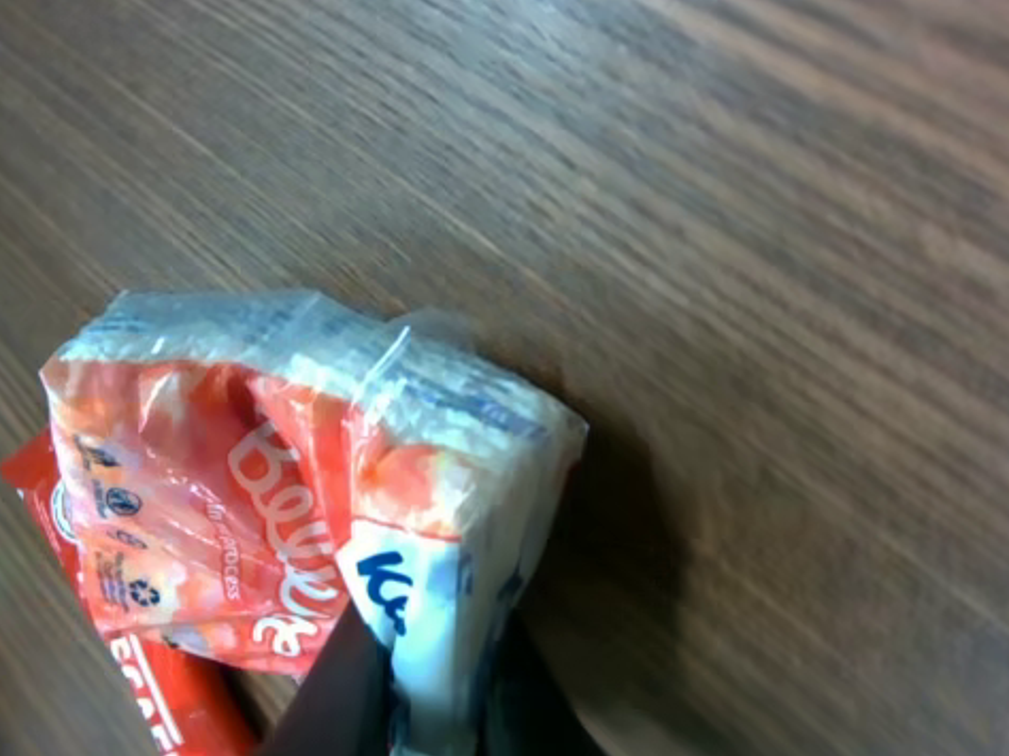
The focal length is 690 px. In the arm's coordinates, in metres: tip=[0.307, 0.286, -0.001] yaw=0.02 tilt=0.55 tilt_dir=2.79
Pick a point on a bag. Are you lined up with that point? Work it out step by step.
Bag: pixel (313, 463)
Where the gripper would land: (482, 582)
Offset right in the image ≈ -0.009 m
Offset up in the image ≈ 0.027 m
Image right, in the arm's axes = (cos(yaw), sin(yaw)) = (cos(0.02), sin(0.02)) = (1.000, 0.020)
Image up, in the arm's axes = (-sin(yaw), cos(yaw)) = (-0.020, 1.000)
Move = offset right × image right + offset up × image up = -0.009 × (1.000, 0.020) + 0.027 × (-0.020, 1.000) = (-0.010, 0.027) m
New position = tip + move = (0.307, 0.286) + (-0.010, 0.027) = (0.297, 0.313) m
Distance to move = √((-0.010)² + 0.027²) = 0.029 m
Lined up (within 0.02 m)? 0.029 ≥ 0.02, so no
